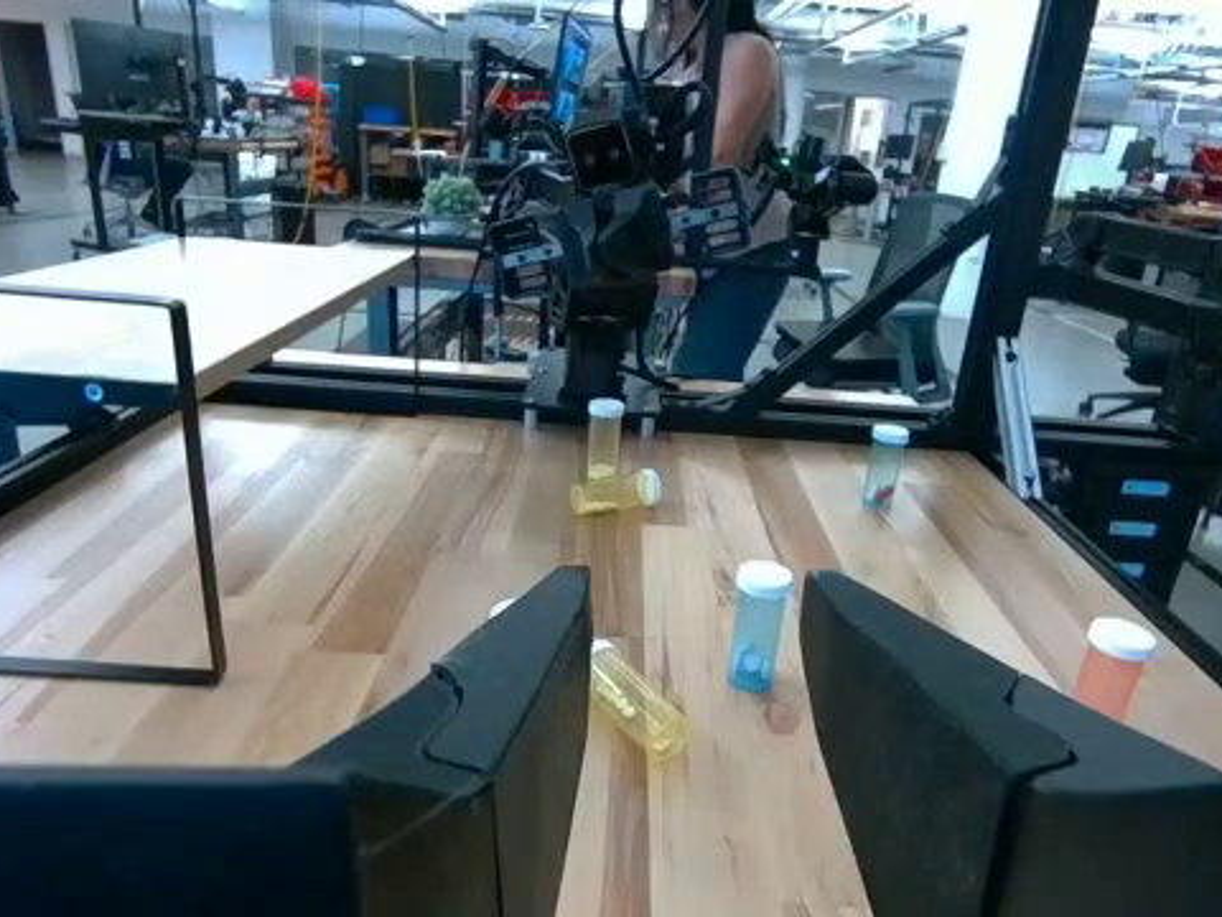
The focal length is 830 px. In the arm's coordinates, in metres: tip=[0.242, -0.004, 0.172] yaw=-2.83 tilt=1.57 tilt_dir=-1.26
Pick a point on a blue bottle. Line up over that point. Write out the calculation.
Blue bottle: at (759, 627)
Going straight down, the gripper lands: below the picture
Error right in the picture ≈ 0.057 m
Error up in the picture ≈ 0.246 m
Picture right, in the arm's axes = (cos(yaw), sin(yaw)) = (cos(-2.83), sin(-2.83)) = (-0.952, -0.307)
Picture up, in the arm's axes = (-sin(yaw), cos(yaw)) = (0.307, -0.952)
Move = error right * picture right + error up * picture up = 0.057 * (-0.952, -0.307) + 0.246 * (0.307, -0.952) = (0.021, -0.252) m
Target = tip + move = (0.242, -0.004) + (0.021, -0.252) = (0.263, -0.256) m
Distance to move = sqrt(0.021^2 + (-0.252)^2) = 0.253 m
Lined up already (within 0.02 m)? 0.253 >= 0.02, so no
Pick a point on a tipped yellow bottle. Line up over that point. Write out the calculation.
Tipped yellow bottle: at (637, 694)
Going straight down, the gripper lands: below the picture
Error right in the picture ≈ 0.001 m
Error up in the picture ≈ 0.229 m
Picture right, in the arm's axes = (cos(yaw), sin(yaw)) = (cos(-2.83), sin(-2.83)) = (-0.952, -0.307)
Picture up, in the arm's axes = (-sin(yaw), cos(yaw)) = (0.307, -0.952)
Move = error right * picture right + error up * picture up = 0.001 * (-0.952, -0.307) + 0.229 * (0.307, -0.952) = (0.069, -0.218) m
Target = tip + move = (0.242, -0.004) + (0.069, -0.218) = (0.311, -0.222) m
Distance to move = sqrt(0.069^2 + (-0.218)^2) = 0.229 m
Lined up already (within 0.02 m)? 0.229 >= 0.02, so no
